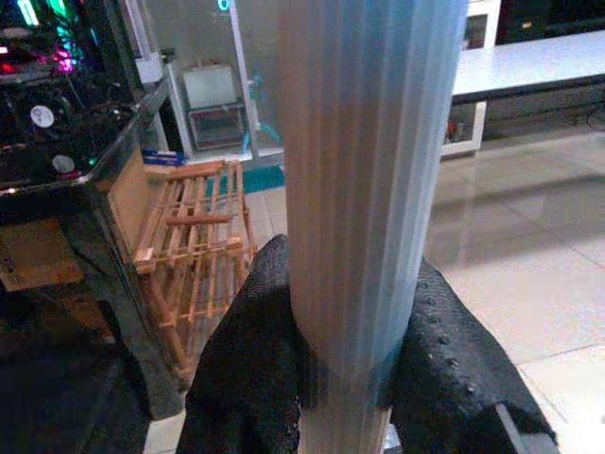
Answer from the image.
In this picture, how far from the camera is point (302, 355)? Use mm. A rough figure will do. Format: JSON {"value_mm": 67}
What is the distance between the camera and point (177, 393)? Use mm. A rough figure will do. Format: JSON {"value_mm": 990}
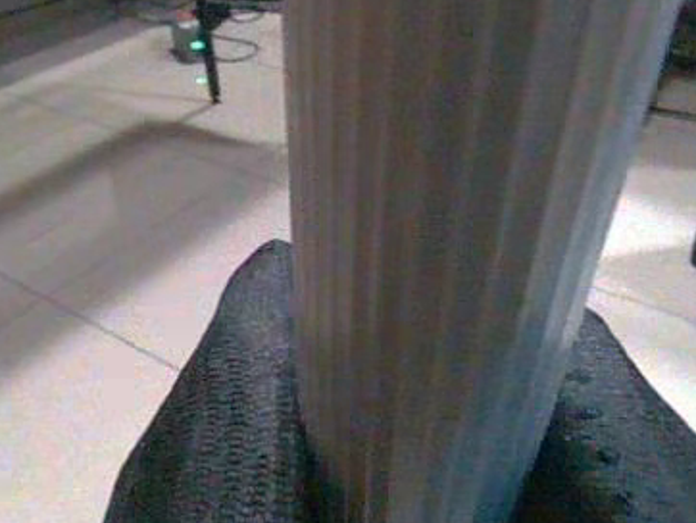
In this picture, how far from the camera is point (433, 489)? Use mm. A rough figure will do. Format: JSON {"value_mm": 62}
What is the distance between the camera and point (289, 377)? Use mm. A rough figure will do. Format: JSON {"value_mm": 67}
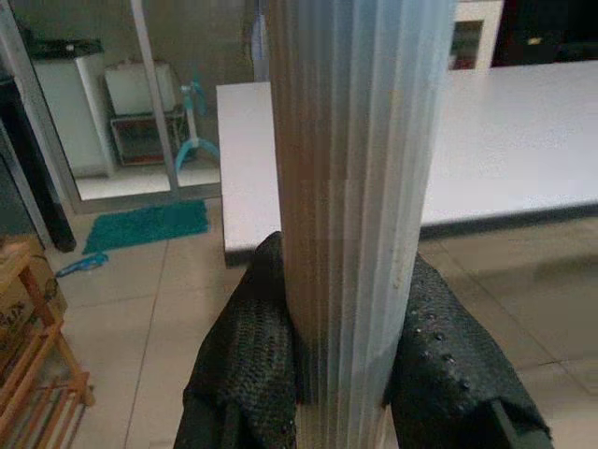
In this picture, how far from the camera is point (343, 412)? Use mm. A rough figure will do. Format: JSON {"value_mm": 73}
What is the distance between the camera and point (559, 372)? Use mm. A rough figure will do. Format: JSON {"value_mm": 976}
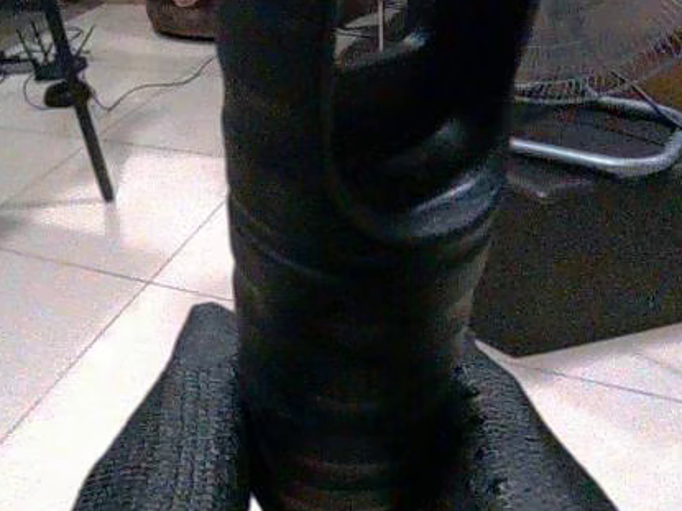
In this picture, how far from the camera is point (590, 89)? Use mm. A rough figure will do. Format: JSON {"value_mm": 1065}
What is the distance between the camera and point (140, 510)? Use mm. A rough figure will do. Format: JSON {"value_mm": 57}
